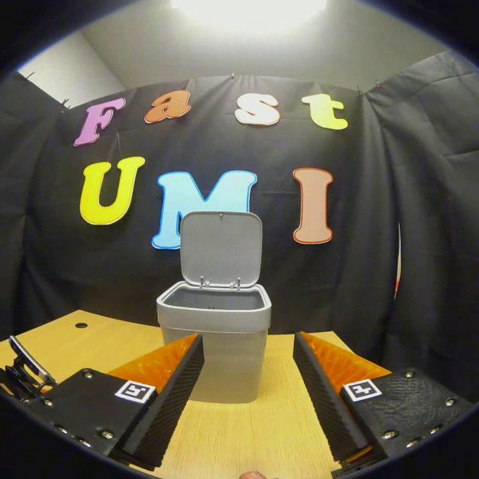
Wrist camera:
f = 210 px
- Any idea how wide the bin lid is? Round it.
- 19 cm
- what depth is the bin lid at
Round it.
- 48 cm
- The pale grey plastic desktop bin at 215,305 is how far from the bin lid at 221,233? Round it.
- 20 cm
